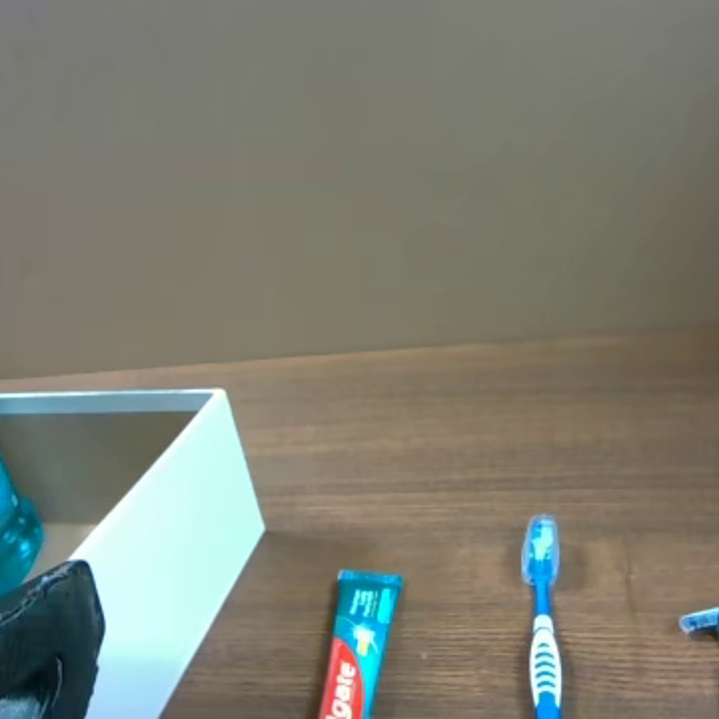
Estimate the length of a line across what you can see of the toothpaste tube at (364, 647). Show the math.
Actual size ≈ 2.5 cm
Opposite edges: (331, 643), (384, 650)
Size in pixels = √((384 - 331)² + (650 - 643)²) = 53 px
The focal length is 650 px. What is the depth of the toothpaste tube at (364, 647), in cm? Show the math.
Depth = focal length × actual size / size in pixels = 650 × 2.5 / 53 = 30.7 cm
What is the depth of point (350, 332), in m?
0.63
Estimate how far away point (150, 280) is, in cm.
62.3
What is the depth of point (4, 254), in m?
0.62
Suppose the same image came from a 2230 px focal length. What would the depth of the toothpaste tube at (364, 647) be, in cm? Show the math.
Depth = focal length × actual size / size in pixels = 2230 × 2.5 / 53 = 105.2 cm
